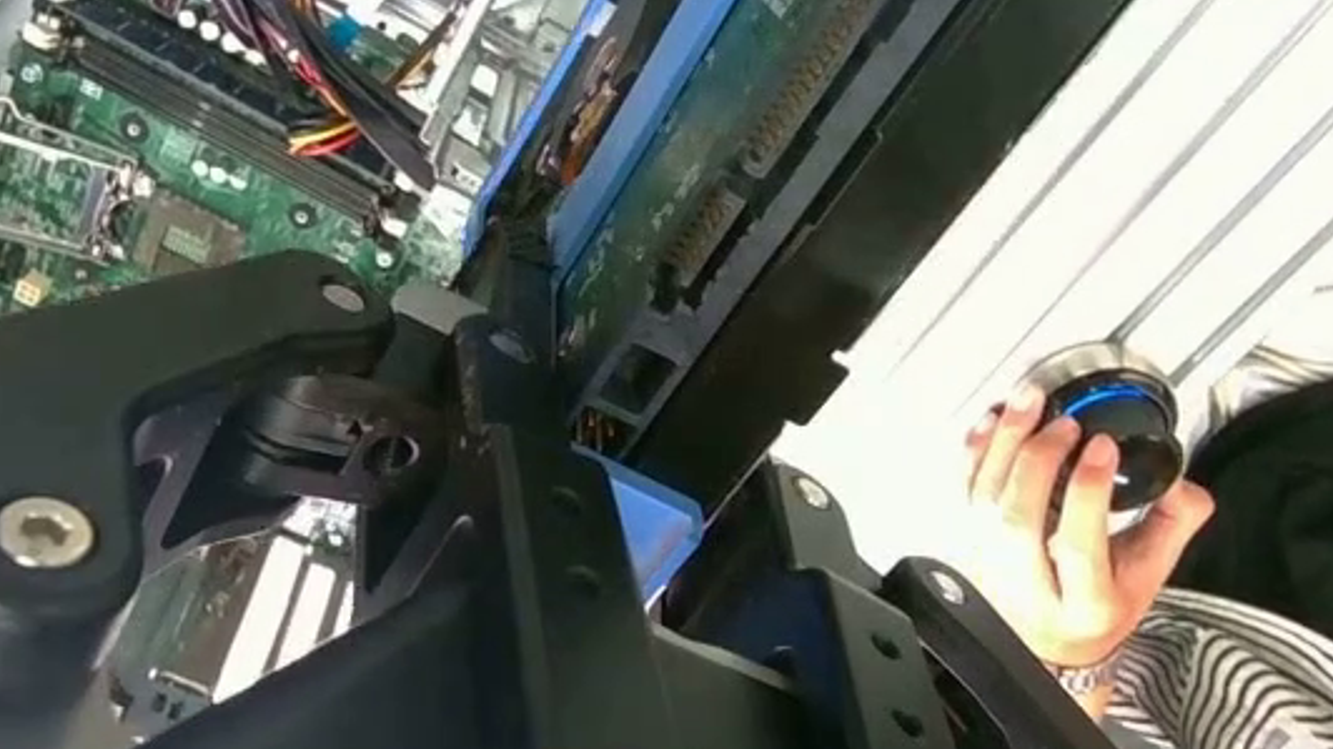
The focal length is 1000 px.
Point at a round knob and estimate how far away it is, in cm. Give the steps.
Position in the image: (1106, 387)
Edge pixels: (1068, 352), (1170, 485)
Span in the image = √((1170 − 1068)² + (485 − 352)²) = 168 px
True span ≈ 7.2 cm
Distance = focal length × true span ÷ span in the image = 1000 × 7.2 ÷ 168 = 42.9 cm
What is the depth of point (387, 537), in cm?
11.0
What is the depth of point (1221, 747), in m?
0.718
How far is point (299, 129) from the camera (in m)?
0.339
